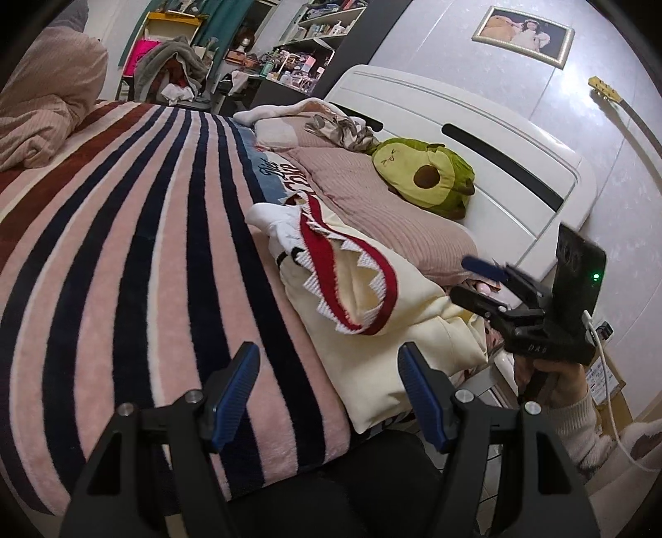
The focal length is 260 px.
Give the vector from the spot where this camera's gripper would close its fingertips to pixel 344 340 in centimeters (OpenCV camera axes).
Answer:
(1.4, 2.2, 10.0)

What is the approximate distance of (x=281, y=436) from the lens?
17.5cm

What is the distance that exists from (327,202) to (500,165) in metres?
0.612

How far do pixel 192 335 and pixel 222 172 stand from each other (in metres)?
0.438

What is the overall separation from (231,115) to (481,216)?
7.091 feet

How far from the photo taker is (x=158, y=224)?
278 millimetres

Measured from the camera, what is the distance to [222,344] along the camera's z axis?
0.678ft

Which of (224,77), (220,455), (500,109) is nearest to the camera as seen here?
(220,455)

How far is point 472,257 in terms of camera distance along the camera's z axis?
9.52 inches

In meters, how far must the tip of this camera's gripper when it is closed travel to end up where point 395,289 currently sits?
0.090

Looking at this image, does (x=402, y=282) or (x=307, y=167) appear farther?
(x=307, y=167)

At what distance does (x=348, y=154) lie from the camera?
2.606ft

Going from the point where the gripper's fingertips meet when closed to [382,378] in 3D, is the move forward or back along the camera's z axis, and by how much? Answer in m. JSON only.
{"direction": "forward", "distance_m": 0.077}

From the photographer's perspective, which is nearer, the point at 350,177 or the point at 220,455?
the point at 220,455

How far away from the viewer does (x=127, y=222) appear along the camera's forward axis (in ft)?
0.816

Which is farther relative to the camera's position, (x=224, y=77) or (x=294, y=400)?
(x=224, y=77)

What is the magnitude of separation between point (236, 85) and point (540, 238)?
6.430 feet

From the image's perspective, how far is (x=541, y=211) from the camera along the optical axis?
1.813 ft

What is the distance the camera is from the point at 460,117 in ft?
2.412

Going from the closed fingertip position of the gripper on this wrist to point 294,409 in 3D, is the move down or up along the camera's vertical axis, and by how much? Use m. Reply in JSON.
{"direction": "down", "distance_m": 0.076}

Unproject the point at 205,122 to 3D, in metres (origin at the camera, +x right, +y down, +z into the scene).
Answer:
(-0.518, -0.660, 0.824)

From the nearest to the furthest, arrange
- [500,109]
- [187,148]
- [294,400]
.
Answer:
[294,400] → [187,148] → [500,109]

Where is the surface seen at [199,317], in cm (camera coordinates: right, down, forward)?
(-12.2, 3.6, 21.6)

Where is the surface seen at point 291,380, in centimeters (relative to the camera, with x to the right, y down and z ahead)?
(-3.4, 9.1, 21.4)

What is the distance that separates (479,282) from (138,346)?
750mm

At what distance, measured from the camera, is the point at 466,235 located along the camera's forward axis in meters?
0.562

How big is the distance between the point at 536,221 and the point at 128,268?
0.932m
